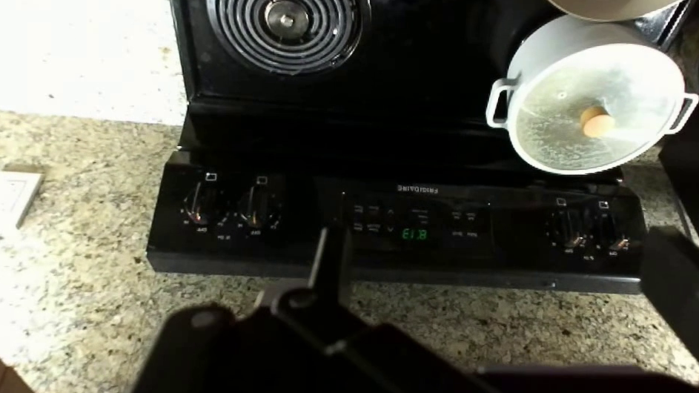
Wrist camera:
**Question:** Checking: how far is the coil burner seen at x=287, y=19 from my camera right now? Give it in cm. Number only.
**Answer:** 79.8

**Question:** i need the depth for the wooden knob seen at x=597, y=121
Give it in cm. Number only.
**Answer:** 75.2

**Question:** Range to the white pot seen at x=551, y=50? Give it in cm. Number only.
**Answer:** 74.3

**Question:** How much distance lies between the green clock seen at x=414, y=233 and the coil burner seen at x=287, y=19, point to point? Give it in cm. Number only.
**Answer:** 36.3

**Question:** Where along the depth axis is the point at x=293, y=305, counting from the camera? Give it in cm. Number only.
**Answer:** 11.4

